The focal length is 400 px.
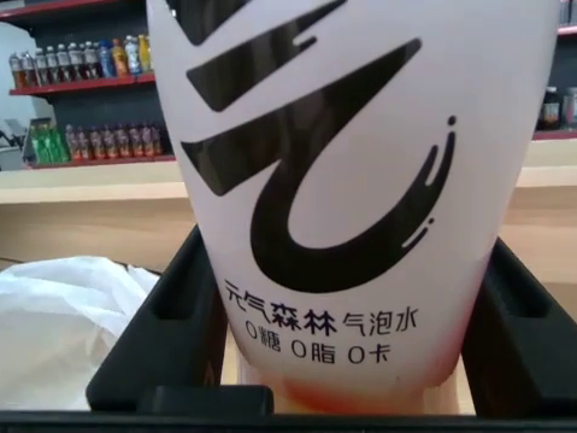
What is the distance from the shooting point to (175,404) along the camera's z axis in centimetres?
6.1

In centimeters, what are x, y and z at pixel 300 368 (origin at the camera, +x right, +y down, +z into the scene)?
(0.3, 3.1, 8.0)

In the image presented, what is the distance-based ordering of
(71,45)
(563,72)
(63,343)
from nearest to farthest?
(63,343) < (563,72) < (71,45)

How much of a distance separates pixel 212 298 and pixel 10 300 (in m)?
0.400

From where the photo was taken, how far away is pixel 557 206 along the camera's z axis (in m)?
0.416

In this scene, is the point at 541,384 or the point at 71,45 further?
the point at 71,45

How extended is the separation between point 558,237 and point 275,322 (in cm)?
47.2

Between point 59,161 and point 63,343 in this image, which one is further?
point 59,161

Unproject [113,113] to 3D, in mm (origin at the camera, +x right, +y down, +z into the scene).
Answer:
(-962, -566, 2212)

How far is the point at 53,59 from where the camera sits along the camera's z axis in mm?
2032

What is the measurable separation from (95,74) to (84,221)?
175.2 centimetres

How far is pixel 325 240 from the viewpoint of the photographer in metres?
0.063

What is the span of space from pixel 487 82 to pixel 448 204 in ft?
0.061

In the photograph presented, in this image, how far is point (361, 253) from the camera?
64 mm

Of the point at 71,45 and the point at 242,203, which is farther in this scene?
the point at 71,45

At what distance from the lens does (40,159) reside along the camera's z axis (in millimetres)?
2235

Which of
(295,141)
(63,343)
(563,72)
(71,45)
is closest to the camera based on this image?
(295,141)

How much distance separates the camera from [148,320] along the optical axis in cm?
8.1

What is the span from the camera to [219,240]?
7.4 centimetres

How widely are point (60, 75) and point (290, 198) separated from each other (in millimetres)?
2454

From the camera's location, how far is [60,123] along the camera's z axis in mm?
2323

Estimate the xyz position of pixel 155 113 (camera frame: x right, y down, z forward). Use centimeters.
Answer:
(-70.5, -54.7, 213.5)

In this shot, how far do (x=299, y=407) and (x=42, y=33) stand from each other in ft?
8.850
